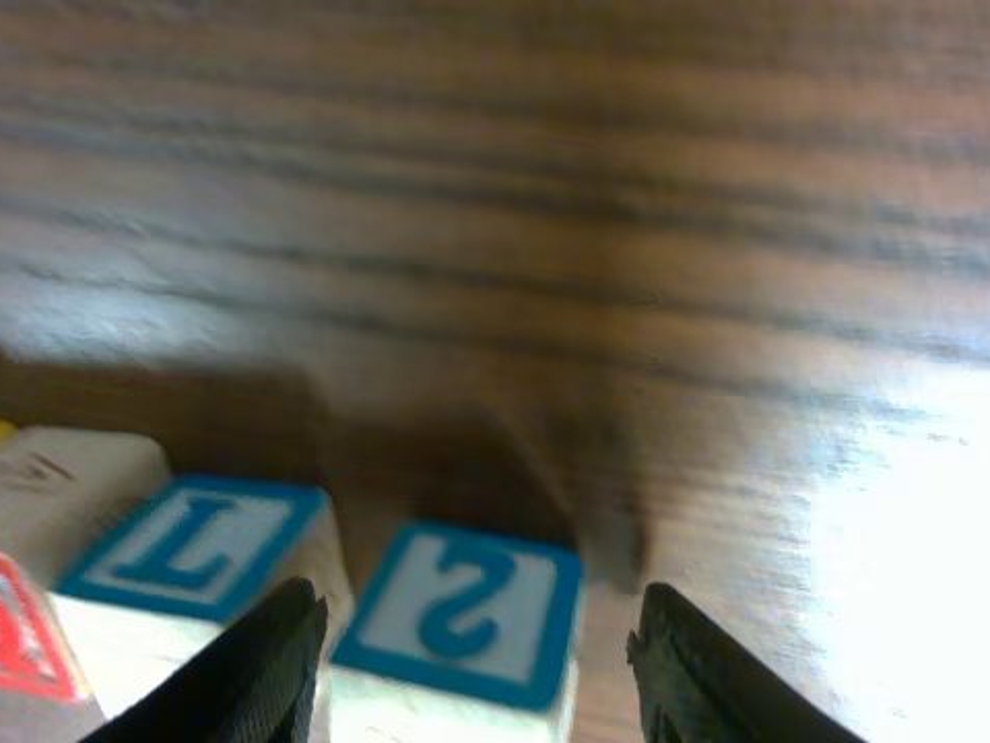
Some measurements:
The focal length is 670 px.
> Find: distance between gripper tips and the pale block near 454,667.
12 mm
